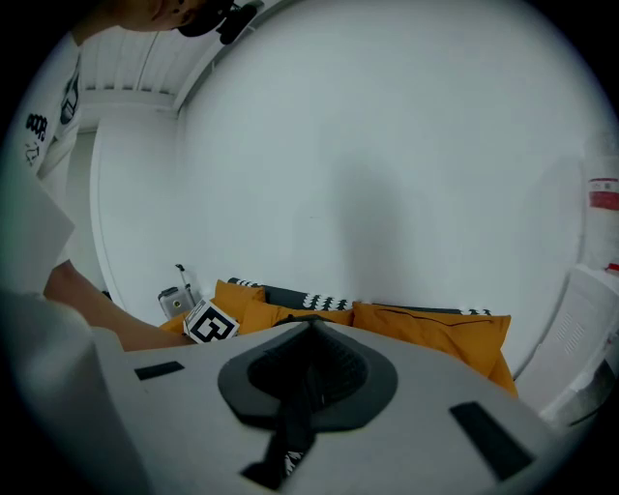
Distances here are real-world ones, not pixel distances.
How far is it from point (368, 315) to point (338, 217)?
393 mm

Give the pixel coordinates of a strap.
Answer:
(291,426)

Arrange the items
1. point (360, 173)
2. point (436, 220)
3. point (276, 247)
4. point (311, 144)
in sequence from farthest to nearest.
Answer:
1. point (276, 247)
2. point (311, 144)
3. point (360, 173)
4. point (436, 220)

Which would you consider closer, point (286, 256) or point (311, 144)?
point (311, 144)

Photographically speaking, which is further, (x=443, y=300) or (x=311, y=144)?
(x=311, y=144)

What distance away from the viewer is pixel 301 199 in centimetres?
66.0

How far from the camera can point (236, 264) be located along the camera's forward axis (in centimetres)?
106.5

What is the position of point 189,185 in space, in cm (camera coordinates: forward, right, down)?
(129.1, -136.6, -71.2)

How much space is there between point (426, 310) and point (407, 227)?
0.353 m

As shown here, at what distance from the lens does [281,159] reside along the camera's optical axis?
65.9cm

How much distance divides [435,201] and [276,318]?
821 millimetres

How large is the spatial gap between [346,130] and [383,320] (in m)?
0.724

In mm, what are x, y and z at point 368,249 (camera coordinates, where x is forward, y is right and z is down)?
(562, 233, 6)

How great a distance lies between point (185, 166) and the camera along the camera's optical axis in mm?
1301

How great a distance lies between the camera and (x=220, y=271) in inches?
48.61

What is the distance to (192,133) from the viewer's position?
1120 mm

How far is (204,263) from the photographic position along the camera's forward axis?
1.337 metres

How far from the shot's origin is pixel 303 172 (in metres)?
0.621
